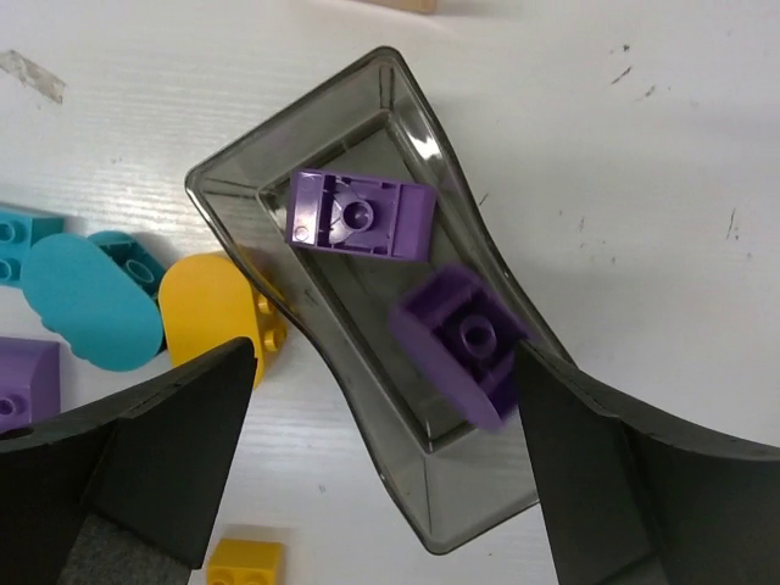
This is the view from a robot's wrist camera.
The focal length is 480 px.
**Question:** Plotting raw top-origin pixel (x, y) centers on a standard y-up chart, which point sits nearer the chart's top, the small purple hard-plastic brick @ column 347, row 213 or the small yellow brick @ column 239, row 561?
**Answer:** the small yellow brick

**Question:** In a selfie-style mirrored version of this photo, is the small yellow brick @ column 239, row 561 on the right side?
**Answer:** yes

